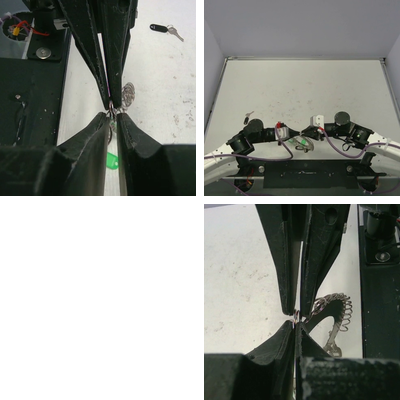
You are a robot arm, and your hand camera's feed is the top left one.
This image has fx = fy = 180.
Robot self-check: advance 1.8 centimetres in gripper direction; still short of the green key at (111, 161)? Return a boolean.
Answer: True
